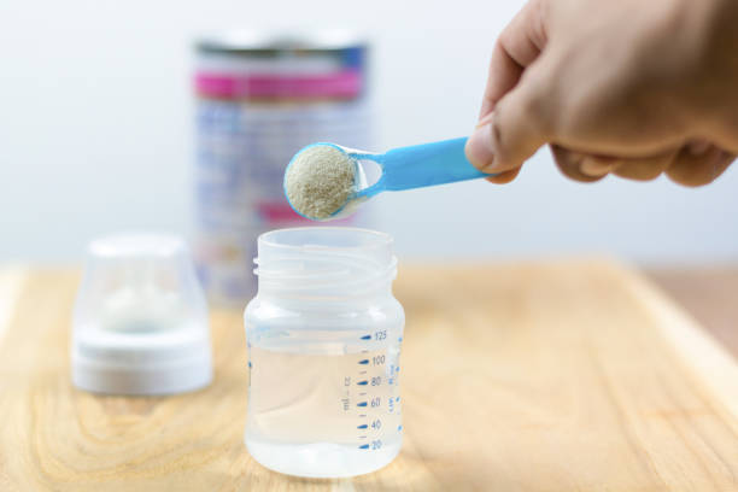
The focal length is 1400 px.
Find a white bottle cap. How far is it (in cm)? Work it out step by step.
Position in the image: (140, 318)
Endpoints: (135, 234), (145, 393)
Size in the image = √((145 − 135)² + (393 − 234)²) = 159 px
Actual size ≈ 7.8 cm
Distance from the camera = focal length × actual size ÷ size in the image = 1400 × 7.8 ÷ 159 = 68.7 cm
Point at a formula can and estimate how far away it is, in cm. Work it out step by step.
Position in the image: (265, 138)
Endpoints: (205, 290), (306, 36)
Size in the image = √((306 − 205)² + (290 − 36)²) = 273 px
Actual size ≈ 15.3 cm
Distance from the camera = focal length × actual size ÷ size in the image = 1400 × 15.3 ÷ 273 = 78.5 cm
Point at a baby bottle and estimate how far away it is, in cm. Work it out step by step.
Position in the image: (323, 353)
Endpoints: (323, 476), (326, 228)
Size in the image = √((326 − 323)² + (476 − 228)²) = 248 px
Actual size ≈ 10.3 cm
Distance from the camera = focal length × actual size ÷ size in the image = 1400 × 10.3 ÷ 248 = 58.1 cm
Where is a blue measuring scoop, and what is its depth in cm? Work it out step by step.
Position in the image: (405, 169)
Endpoints: (285, 193), (490, 174)
Size in the image = √((490 − 285)² + (193 − 174)²) = 206 px
Actual size ≈ 8.4 cm
Distance from the camera = focal length × actual size ÷ size in the image = 1400 × 8.4 ÷ 206 = 57.1 cm
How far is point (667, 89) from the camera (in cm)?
49.3
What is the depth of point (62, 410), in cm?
65.1
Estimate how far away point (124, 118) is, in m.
0.975
